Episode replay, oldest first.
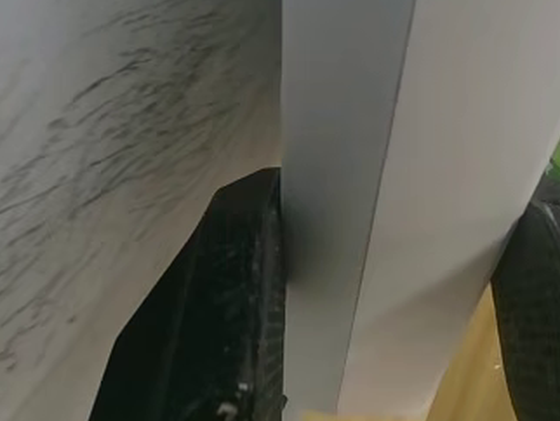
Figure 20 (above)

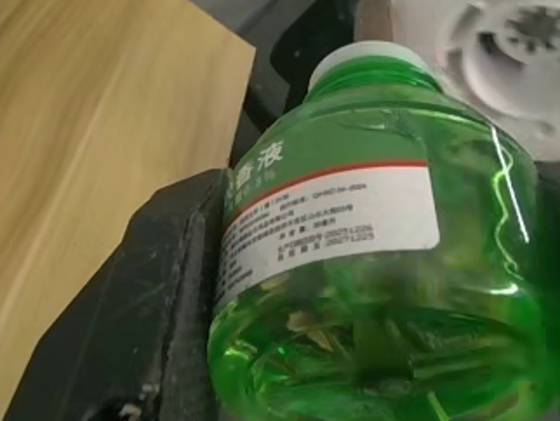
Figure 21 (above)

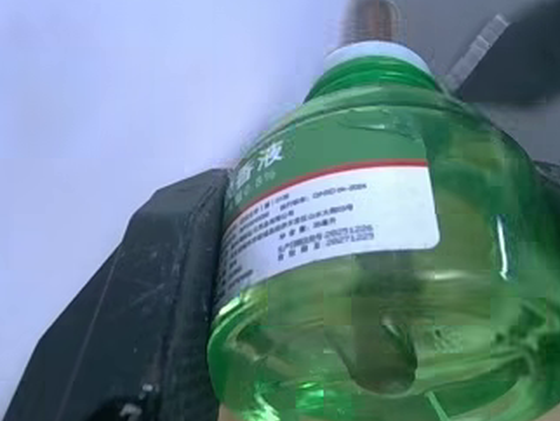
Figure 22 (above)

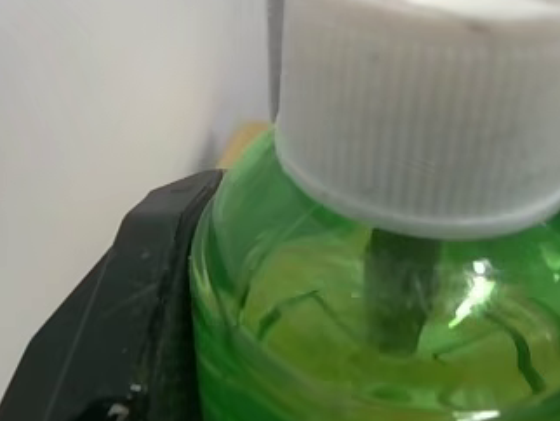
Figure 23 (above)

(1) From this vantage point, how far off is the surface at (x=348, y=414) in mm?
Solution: Maybe 62 mm.
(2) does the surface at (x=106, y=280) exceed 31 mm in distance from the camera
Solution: yes
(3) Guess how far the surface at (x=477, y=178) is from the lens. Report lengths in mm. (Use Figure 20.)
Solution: Estimated at 70 mm.
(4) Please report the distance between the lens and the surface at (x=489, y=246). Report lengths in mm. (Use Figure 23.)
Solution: The surface at (x=489, y=246) sits about 60 mm away.
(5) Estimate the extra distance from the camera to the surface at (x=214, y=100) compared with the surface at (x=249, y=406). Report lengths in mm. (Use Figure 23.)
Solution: My estimate is 491 mm.
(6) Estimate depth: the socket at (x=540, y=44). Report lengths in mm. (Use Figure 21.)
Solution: That's 124 mm.
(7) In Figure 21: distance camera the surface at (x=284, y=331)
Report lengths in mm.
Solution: Depth: 73 mm.
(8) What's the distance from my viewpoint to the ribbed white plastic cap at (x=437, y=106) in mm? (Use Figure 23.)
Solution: 53 mm or so.
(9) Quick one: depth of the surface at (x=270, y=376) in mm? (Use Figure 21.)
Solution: It's about 79 mm away.
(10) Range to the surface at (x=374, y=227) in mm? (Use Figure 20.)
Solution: I'd say 78 mm.
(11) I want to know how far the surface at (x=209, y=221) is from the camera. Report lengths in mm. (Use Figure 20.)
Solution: It's about 78 mm away.
